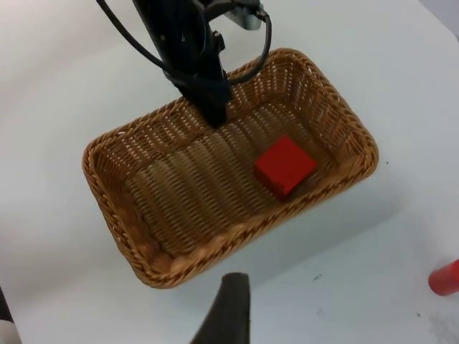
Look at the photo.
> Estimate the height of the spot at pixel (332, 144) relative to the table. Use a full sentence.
Relative to the table, the height of the spot at pixel (332, 144) is 2.3 centimeters.
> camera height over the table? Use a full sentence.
The lens's height over the table is 49.4 centimeters.
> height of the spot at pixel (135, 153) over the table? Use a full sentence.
The spot at pixel (135, 153) is 3.0 centimeters above the table.
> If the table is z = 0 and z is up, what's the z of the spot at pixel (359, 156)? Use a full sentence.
Relative to the table, the height of the spot at pixel (359, 156) is 5.2 centimeters.
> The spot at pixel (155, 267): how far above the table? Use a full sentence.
Measured up from the table, the spot at pixel (155, 267) is at 5.4 centimeters.
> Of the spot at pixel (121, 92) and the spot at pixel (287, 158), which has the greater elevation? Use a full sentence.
Of the spot at pixel (121, 92) and the spot at pixel (287, 158), the spot at pixel (287, 158) is higher.
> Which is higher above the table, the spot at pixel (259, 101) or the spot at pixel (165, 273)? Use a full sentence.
The one that's higher is the spot at pixel (165, 273).
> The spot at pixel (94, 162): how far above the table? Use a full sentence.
Measured up from the table, the spot at pixel (94, 162) is at 6.1 centimeters.
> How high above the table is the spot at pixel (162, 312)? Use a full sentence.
Relative to the table, the height of the spot at pixel (162, 312) is 0.0 centimeters.
